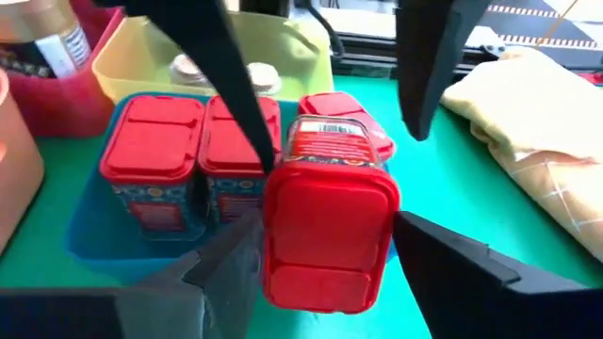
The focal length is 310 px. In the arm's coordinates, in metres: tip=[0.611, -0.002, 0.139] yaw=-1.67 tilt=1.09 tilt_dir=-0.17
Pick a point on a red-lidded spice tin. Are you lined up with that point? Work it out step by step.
Red-lidded spice tin: pixel (331, 212)
Spot straight below the gripper: (334, 222)
Offset right in the picture ≈ -0.002 m
Offset up in the picture ≈ 0.001 m
Picture right, in the arm's axes = (cos(yaw), sin(yaw)) = (cos(-1.67), sin(-1.67)) = (-0.099, -0.995)
Picture up, in the arm's axes = (-sin(yaw), cos(yaw)) = (0.995, -0.099)
Move = offset right × picture right + offset up × picture up = -0.002 × (-0.099, -0.995) + 0.001 × (0.995, -0.099) = (0.001, 0.002) m
Target = tip + move = (0.611, -0.002) + (0.001, 0.002) = (0.612, 0.000) m
Distance to move = √(0.001² + 0.002²) = 0.002 m
Lined up (within 0.02 m)? 0.002 < 0.02, so yes
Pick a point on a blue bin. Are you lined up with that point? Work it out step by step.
Blue bin: pixel (89, 247)
Spot straight below the gripper: (334, 222)
Offset right in the picture ≈ -0.120 m
Offset up in the picture ≈ 0.020 m (as if seen from straight overhead; perspective puts the point's pixel below the landing spot)
Picture right, in the arm's axes = (cos(yaw), sin(yaw)) = (cos(-1.67), sin(-1.67)) = (-0.099, -0.995)
Picture up, in the arm's axes = (-sin(yaw), cos(yaw)) = (0.995, -0.099)
Move = offset right × picture right + offset up × picture up = -0.120 × (-0.099, -0.995) + 0.020 × (0.995, -0.099) = (0.032, 0.117) m
Target = tip + move = (0.611, -0.002) + (0.032, 0.117) = (0.643, 0.115) m
Distance to move = √(0.032² + 0.117²) = 0.121 m
Lined up (within 0.02 m)? 0.121 ≥ 0.02, so no
